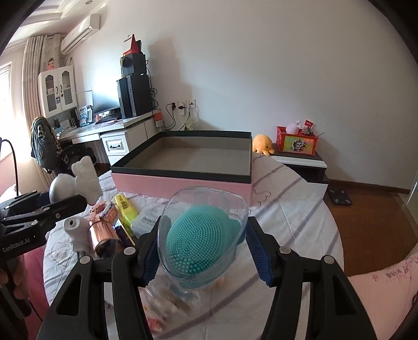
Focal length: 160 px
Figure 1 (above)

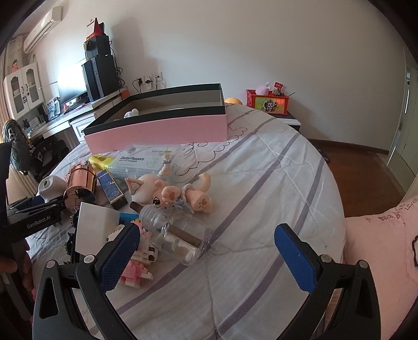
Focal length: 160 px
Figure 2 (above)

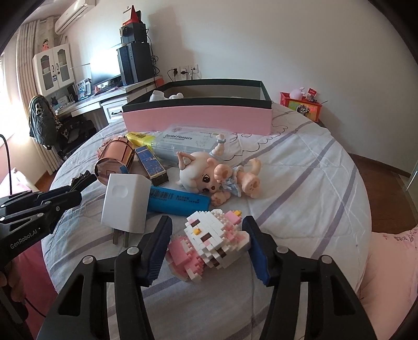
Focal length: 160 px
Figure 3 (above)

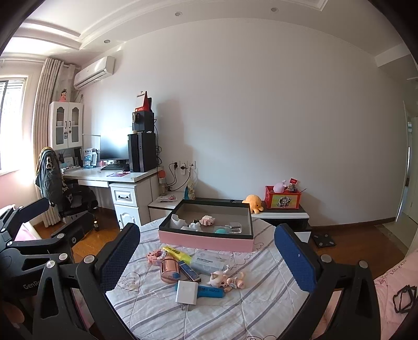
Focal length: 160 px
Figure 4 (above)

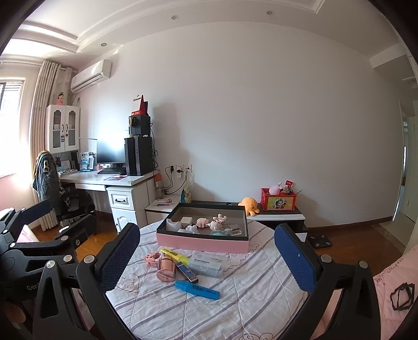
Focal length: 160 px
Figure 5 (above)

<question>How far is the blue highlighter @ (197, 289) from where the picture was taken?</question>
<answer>Approximately 0.292 m.</answer>
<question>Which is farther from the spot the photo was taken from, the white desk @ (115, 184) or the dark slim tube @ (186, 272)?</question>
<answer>The white desk.</answer>
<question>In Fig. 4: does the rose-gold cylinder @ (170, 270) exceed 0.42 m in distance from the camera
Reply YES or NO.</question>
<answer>NO.</answer>
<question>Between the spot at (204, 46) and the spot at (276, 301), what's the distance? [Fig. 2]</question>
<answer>Approximately 1.501 m.</answer>
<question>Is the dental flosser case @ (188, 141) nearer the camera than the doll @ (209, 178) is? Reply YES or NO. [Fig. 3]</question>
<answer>NO.</answer>
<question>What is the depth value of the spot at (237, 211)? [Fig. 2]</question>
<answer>Approximately 0.150 m.</answer>
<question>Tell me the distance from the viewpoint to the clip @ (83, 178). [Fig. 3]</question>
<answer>Approximately 0.153 m.</answer>
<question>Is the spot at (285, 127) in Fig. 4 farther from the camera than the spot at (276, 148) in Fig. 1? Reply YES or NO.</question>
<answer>YES.</answer>
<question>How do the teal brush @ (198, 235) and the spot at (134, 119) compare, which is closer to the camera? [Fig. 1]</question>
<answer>The teal brush @ (198, 235).</answer>
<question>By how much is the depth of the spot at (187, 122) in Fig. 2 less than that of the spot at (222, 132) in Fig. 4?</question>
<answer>1.321 m.</answer>
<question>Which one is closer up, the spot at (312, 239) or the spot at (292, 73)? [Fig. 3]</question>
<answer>The spot at (312, 239).</answer>
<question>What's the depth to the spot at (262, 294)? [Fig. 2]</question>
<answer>Approximately 0.090 m.</answer>
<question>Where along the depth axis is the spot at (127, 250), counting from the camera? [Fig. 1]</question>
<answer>Approximately 0.073 m.</answer>
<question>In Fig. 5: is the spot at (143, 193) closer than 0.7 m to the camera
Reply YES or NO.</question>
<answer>NO.</answer>
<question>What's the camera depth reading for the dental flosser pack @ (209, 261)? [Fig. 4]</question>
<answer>Approximately 0.350 m.</answer>
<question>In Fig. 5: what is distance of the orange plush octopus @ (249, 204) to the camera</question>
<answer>Approximately 1.361 m.</answer>
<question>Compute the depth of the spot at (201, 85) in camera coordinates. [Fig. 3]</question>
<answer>Approximately 0.418 m.</answer>
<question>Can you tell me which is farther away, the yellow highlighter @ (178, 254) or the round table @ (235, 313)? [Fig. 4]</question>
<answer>The yellow highlighter.</answer>
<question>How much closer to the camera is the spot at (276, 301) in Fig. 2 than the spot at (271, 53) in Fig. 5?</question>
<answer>1.212 m.</answer>
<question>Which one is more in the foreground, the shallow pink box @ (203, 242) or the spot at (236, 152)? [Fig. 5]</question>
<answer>The shallow pink box @ (203, 242).</answer>
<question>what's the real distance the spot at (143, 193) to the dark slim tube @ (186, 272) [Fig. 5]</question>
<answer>Approximately 1.196 m.</answer>
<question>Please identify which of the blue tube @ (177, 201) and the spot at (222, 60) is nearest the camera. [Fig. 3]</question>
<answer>The blue tube @ (177, 201).</answer>
